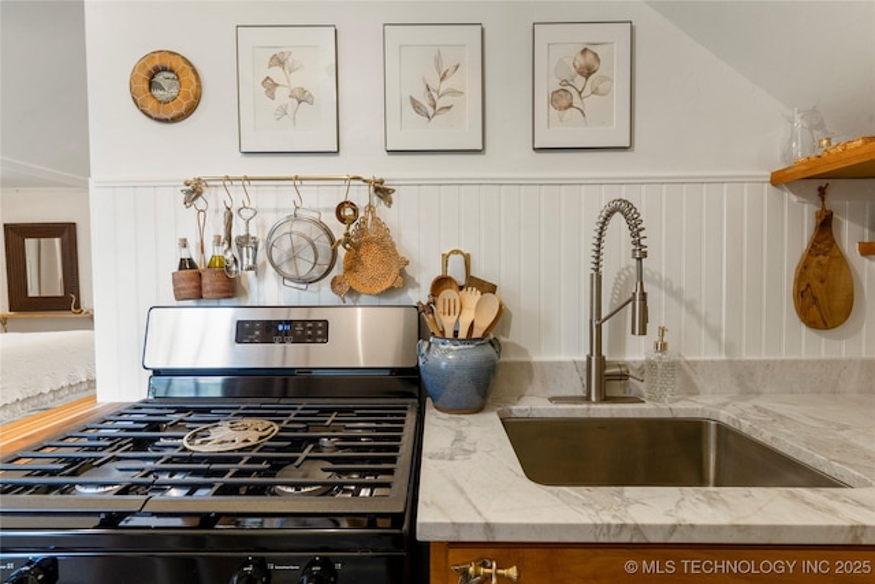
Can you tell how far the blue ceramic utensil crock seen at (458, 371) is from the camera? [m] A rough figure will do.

1.3 m.

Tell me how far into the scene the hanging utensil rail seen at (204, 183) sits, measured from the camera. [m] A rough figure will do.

1.6 m.

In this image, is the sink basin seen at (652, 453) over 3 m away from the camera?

Nope.

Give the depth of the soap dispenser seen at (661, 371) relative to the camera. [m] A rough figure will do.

1.5 m.

